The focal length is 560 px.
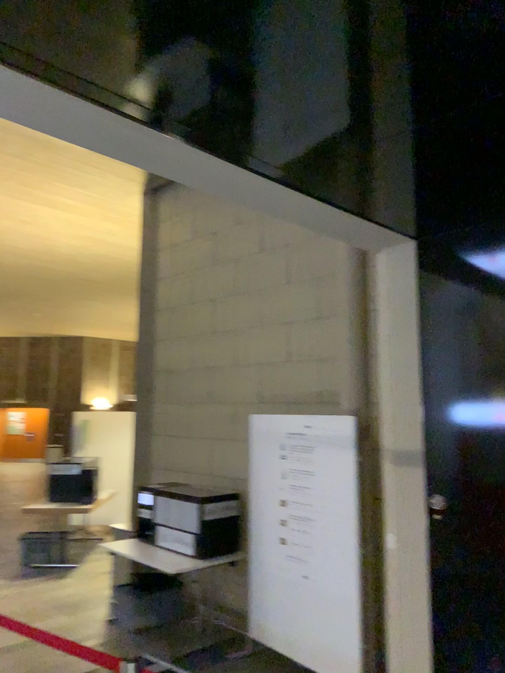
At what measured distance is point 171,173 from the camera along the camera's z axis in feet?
7.99

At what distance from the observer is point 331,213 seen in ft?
9.37

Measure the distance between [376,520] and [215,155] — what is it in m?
2.83

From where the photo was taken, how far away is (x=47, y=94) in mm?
1869

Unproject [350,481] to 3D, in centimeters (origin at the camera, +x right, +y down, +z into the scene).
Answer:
(70, 108, 396)

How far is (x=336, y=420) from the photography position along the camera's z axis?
13.5ft

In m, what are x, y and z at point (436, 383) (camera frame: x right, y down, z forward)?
(1.07, 0.31, 3.22)

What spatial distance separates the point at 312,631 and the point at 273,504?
3.21ft

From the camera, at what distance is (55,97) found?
73.9 inches

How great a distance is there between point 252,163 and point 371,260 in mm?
2017

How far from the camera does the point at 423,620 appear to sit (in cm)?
316

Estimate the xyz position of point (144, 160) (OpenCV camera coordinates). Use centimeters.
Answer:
(-43, -68, 226)

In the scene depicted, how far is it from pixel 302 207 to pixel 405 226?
39.6 inches

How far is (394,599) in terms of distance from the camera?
3.44 m

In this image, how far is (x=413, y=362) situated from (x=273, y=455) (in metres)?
1.82

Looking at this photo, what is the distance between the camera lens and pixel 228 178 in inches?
98.5

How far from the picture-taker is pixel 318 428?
4293 mm

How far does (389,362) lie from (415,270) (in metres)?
0.59
